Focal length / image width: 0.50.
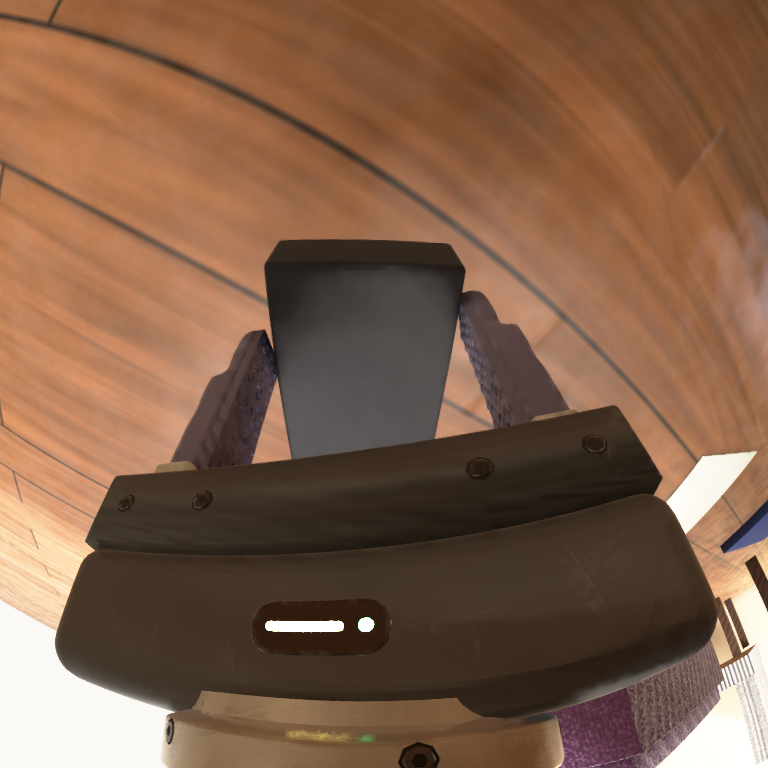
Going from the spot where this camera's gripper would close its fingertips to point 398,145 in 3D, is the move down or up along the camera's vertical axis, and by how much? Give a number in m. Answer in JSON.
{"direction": "up", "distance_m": 0.139}

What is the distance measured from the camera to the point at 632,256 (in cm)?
27.0

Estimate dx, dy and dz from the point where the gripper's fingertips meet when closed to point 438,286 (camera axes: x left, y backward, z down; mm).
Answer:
(-27, 22, -13)

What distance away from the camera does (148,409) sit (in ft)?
1.16

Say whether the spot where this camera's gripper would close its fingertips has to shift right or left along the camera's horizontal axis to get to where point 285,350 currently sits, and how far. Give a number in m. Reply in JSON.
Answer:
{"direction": "left", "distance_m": 0.029}

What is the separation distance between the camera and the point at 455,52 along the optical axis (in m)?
0.18

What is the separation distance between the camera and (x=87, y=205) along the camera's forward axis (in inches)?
8.76

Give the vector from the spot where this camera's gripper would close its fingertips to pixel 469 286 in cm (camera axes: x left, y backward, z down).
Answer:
(-7.5, -13.8, -5.5)

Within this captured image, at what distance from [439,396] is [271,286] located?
0.08 meters

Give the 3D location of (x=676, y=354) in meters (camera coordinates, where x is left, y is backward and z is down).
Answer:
(-0.320, -0.333, -0.032)

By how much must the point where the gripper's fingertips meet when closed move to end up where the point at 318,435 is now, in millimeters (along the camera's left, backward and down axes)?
(22, -22, 45)

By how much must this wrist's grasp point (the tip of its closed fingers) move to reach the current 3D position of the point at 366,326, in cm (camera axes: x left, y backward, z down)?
(-0.2, 1.3, 0.0)

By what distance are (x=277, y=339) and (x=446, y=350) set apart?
6.5 cm

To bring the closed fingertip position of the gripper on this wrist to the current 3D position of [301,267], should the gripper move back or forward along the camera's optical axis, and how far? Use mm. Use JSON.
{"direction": "back", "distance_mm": 29}

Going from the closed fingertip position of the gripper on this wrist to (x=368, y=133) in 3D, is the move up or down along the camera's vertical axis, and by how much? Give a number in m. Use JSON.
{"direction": "up", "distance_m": 0.146}

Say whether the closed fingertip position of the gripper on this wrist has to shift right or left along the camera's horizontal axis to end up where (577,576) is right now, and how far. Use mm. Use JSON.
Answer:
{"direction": "right", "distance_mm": 33}

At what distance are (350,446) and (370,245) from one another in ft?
0.30

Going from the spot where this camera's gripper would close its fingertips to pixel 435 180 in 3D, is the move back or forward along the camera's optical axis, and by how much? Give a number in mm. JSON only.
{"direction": "forward", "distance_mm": 87}

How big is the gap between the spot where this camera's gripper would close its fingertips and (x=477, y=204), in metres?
0.16

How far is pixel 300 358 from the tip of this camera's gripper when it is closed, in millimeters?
27
